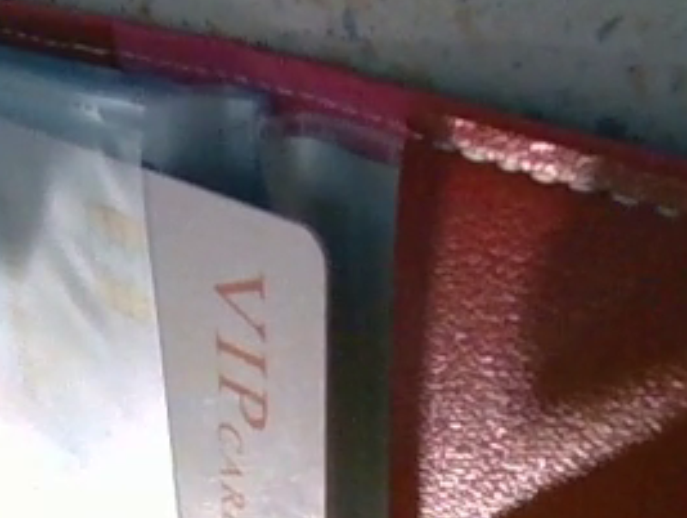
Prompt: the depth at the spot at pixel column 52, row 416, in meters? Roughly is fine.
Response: 0.12

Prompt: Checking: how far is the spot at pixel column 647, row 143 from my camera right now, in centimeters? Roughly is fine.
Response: 7

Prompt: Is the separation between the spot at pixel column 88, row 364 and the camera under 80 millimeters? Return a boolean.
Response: false

